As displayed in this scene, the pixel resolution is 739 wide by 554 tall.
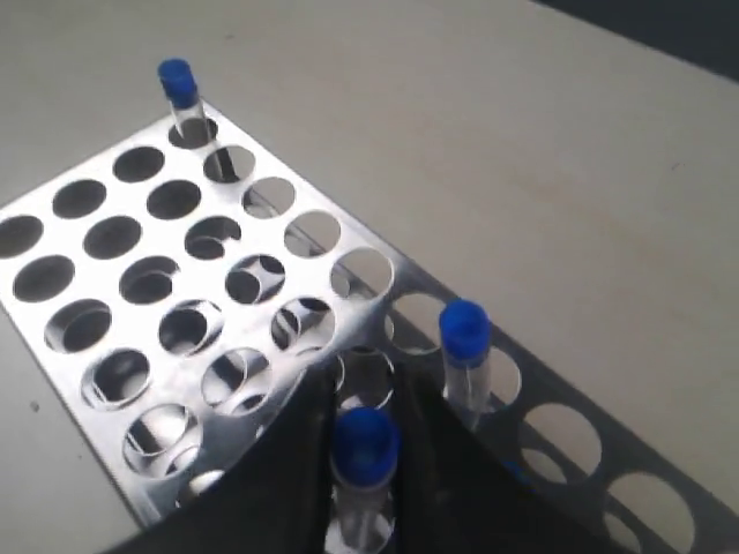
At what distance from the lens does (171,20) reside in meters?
0.487

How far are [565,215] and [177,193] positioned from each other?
209 millimetres

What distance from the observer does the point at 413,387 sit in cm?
10.3

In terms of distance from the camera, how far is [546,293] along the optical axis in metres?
0.292

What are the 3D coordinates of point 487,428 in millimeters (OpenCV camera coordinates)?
(34, 50, 163)

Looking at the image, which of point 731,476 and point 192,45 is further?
point 192,45

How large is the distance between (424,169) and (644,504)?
211 millimetres

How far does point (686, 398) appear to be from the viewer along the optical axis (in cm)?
25.3

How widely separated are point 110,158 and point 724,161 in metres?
0.333

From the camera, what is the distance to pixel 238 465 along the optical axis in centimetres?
7.8

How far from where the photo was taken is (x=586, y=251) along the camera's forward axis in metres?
0.306

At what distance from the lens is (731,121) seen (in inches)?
14.11

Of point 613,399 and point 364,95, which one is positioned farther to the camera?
point 364,95

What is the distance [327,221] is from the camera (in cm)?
22.0

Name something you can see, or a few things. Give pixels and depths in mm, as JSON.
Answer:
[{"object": "back-row tube", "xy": [464, 335], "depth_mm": 138}, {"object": "rack", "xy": [125, 200], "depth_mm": 226}, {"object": "corner tube", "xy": [177, 84], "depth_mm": 210}]

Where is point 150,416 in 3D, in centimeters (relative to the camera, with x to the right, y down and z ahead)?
(-6.7, 5.0, 17.6)

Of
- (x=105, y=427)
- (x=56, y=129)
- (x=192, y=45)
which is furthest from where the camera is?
(x=192, y=45)

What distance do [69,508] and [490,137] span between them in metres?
0.300
